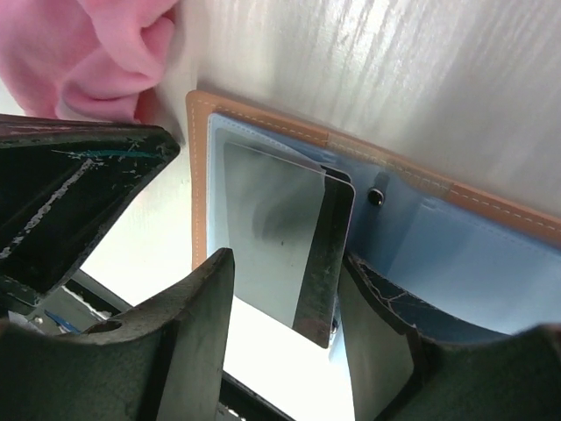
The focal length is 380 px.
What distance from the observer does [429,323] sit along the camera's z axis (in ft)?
0.247

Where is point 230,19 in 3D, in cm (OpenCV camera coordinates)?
(-1.7, -6.5, 12.9)

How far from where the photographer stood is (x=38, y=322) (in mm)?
362

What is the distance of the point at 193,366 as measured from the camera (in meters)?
0.084

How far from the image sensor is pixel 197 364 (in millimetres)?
88

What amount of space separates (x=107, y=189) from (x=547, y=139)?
0.149m

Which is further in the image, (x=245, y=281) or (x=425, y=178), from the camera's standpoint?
(x=245, y=281)

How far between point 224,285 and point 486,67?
9.8 cm

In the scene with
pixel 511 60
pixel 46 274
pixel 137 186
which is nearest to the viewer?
pixel 511 60

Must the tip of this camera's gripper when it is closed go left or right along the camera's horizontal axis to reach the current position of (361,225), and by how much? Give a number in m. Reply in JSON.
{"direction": "right", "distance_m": 0.028}

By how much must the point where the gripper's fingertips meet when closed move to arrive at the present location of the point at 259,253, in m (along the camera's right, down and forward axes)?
(-0.011, 0.001, 0.012)

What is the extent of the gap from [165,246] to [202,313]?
0.442 ft

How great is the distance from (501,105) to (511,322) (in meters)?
0.070

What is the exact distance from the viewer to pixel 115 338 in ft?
0.194

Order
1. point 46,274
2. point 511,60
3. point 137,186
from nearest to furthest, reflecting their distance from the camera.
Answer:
point 511,60 < point 46,274 < point 137,186

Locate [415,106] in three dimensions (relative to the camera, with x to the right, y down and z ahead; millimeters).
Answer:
(40, -31, 112)

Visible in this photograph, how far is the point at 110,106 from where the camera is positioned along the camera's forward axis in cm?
16.0

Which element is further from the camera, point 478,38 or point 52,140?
point 52,140

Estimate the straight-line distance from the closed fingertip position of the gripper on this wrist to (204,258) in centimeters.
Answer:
6.4

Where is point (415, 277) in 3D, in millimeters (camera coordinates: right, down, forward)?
(48, 24, 132)

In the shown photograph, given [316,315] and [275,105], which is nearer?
[275,105]

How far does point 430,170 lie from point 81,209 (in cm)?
12.7

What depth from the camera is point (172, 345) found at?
0.226ft

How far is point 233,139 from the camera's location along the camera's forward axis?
0.146m

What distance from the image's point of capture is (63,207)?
141mm

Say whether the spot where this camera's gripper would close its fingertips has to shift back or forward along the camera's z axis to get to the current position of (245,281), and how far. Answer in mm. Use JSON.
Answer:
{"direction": "forward", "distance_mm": 25}

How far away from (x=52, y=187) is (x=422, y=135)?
12.8 cm
